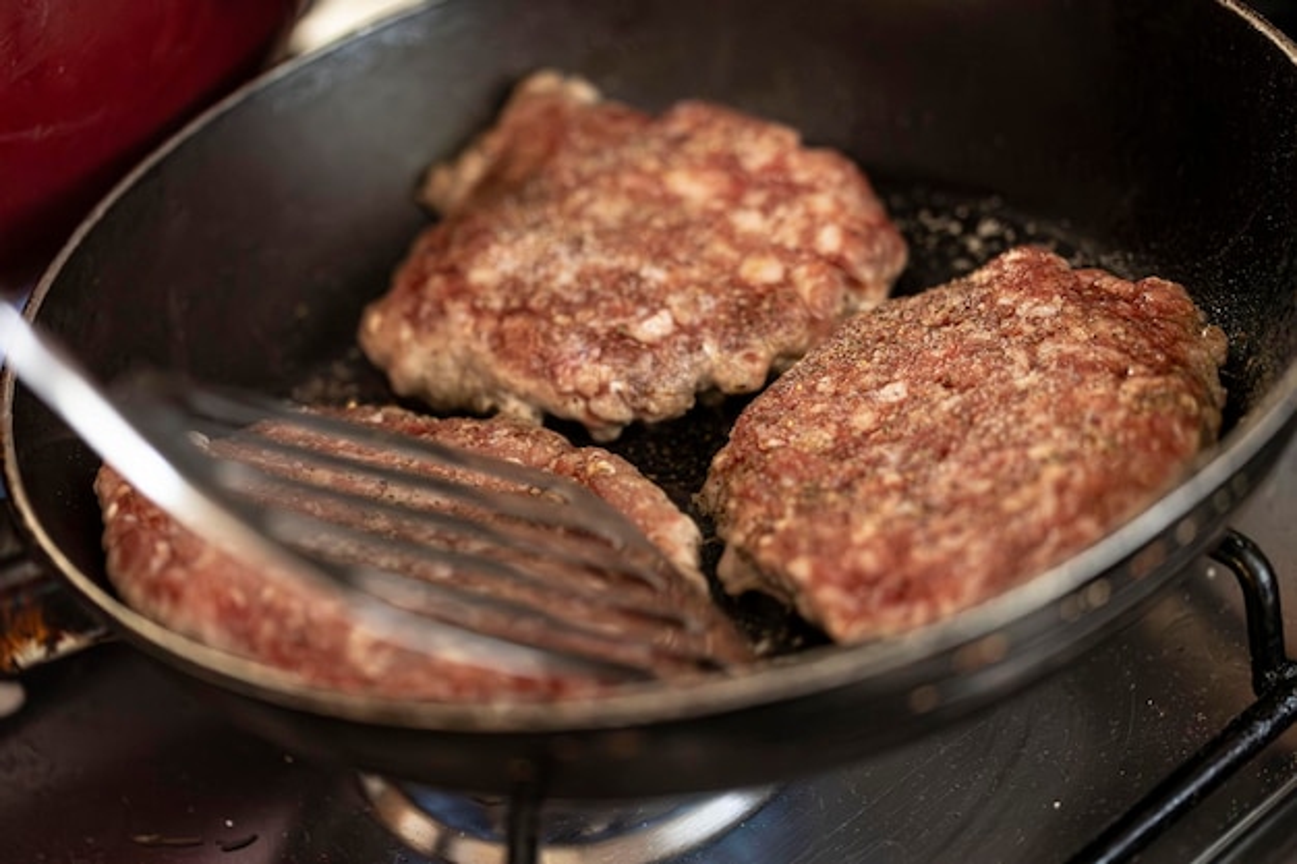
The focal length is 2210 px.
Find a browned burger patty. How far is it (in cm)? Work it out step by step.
Position in the image: (332, 626)
Endpoints: (121, 589), (693, 564)
Apparent size = sqrt((693 - 121)^2 + (589 - 564)^2) = 573 px
Physical size ≈ 11.0 cm
Distance = focal length * physical size / apparent size = 2210 * 11.0 / 573 = 42.4 cm
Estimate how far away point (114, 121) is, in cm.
51.7
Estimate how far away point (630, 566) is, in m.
0.41
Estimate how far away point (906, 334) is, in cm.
47.3
